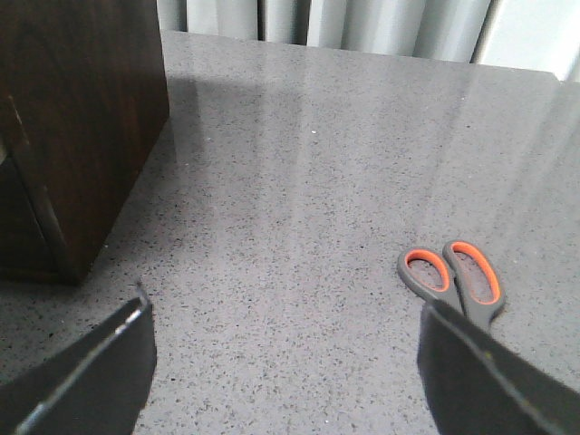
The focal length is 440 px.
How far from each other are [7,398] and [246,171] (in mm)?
384

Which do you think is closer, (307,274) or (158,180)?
(307,274)

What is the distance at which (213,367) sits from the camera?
11.41 inches

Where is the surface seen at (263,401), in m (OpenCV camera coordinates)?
(-0.019, 0.120, 0.275)

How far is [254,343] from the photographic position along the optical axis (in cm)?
30.4

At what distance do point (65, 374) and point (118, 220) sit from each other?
0.324 m

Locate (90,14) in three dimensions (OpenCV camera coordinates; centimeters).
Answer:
(-13.5, -12.9, 29.8)

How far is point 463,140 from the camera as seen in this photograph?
0.517m

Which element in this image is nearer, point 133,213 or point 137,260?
point 137,260

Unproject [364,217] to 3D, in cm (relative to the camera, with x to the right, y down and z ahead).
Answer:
(6.6, 0.8, 40.8)

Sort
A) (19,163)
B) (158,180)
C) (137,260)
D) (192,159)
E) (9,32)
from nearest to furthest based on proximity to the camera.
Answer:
(9,32)
(19,163)
(137,260)
(158,180)
(192,159)

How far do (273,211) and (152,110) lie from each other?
167 millimetres

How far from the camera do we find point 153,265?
0.349 metres

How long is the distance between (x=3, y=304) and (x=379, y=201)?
12.43 inches

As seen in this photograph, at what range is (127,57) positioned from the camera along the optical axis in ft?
1.214

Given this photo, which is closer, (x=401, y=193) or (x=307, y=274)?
(x=307, y=274)

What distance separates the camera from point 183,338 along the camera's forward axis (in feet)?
0.995

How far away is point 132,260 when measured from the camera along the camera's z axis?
350mm

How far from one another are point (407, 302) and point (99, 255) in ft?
0.795

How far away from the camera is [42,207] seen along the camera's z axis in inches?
10.93

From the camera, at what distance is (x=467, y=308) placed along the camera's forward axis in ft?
1.073

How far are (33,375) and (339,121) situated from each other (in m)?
0.483

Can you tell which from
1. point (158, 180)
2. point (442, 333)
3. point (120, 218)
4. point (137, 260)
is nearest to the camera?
point (442, 333)
